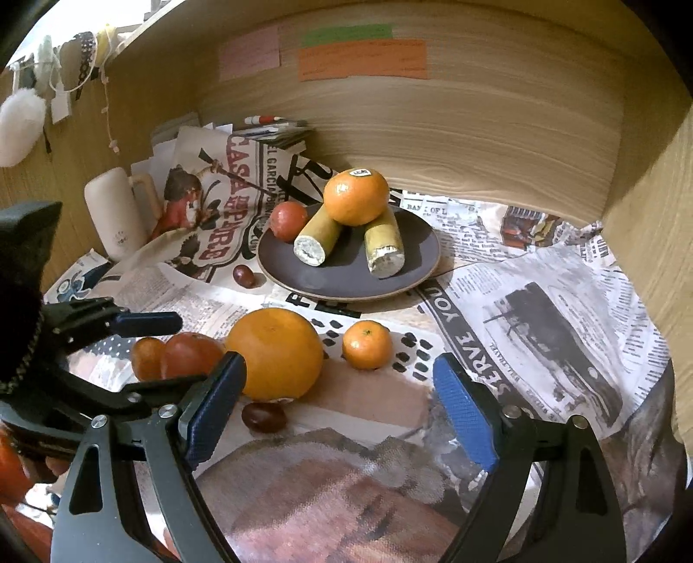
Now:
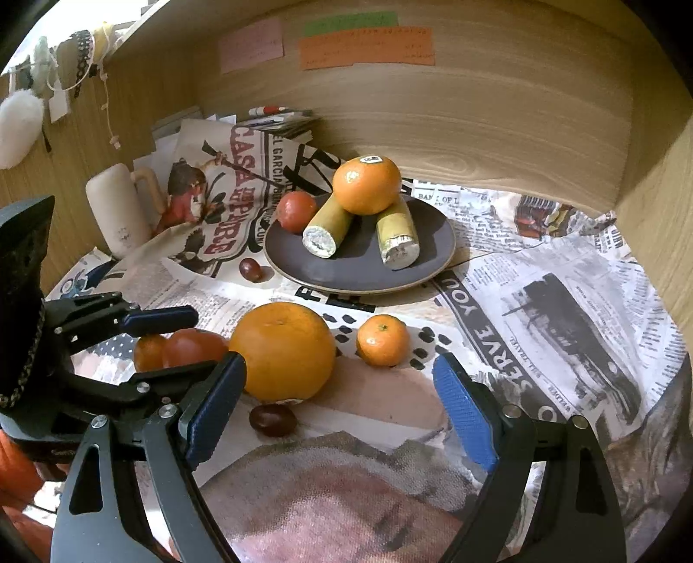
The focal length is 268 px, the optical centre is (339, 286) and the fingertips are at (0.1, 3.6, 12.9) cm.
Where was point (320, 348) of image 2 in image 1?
[310, 351]
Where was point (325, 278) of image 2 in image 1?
[315, 285]
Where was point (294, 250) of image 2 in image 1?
[286, 258]
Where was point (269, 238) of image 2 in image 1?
[262, 245]
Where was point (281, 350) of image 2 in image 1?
[275, 353]
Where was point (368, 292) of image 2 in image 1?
[355, 299]
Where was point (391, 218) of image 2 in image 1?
[379, 229]
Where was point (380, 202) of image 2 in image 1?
[369, 213]
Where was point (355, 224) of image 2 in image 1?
[344, 234]
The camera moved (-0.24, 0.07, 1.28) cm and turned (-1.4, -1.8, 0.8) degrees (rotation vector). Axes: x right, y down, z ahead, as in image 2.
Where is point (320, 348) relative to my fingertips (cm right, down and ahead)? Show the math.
In image 1: (310, 351)
Lens distortion: small
Corrected for the turn = (310, 351) rotated by (1.4, 1.8, -0.8) degrees = (319, 344)
Parallax in y = 344 - 348 = -4 px, too small to triangulate
Estimated depth ~ 13.9 cm
Right of the camera = (x - centre x) * depth / focal length = (320 - 339) * 13.9 / 268 = -1.0 cm
Down from the camera = (y - centre y) * depth / focal length = (348 - 286) * 13.9 / 268 = 3.2 cm
From the fingertips = (right, down, depth) - fingertips = (-1.0, 3.2, 13.9) - (0.1, 3.6, 12.9) = (-1.1, -0.4, 1.0) cm
Between the fingers? maybe
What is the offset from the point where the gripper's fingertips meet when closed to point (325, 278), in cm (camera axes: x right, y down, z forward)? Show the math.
In image 1: (315, 285)
Lens distortion: small
Corrected for the turn = (315, 285) rotated by (1.4, 1.8, -0.8) degrees = (323, 279)
Parallax in x = 323 - 325 = -2 px, too small to triangulate
Estimated depth ~ 22.8 cm
Right of the camera = (x - centre x) * depth / focal length = (325 - 339) * 22.8 / 268 = -1.2 cm
Down from the camera = (y - centre y) * depth / focal length = (278 - 286) * 22.8 / 268 = -0.7 cm
From the fingertips = (right, down, depth) - fingertips = (-1.2, -0.7, 22.8) - (0.1, 3.6, 12.9) = (-1.3, -4.3, 9.9) cm
Between the fingers? no
